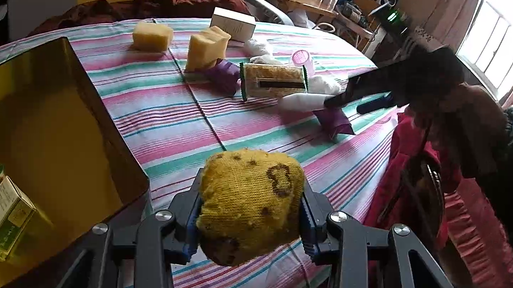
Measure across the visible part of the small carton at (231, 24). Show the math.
Physical size ~ 9.8 cm
Endpoints: (210, 19), (254, 31)
Size in the image = sqrt((254 - 210)**2 + (31 - 19)**2) = 46 px
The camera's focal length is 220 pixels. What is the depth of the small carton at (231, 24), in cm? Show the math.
Depth = focal length * physical size / size in the image = 220 * 9.8 / 46 = 46.9 cm
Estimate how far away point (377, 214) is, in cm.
22.3
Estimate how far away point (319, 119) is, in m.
0.329
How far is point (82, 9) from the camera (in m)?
0.459
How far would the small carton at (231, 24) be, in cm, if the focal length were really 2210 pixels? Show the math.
Depth = focal length * physical size / size in the image = 2210 * 9.8 / 46 = 470.8 cm
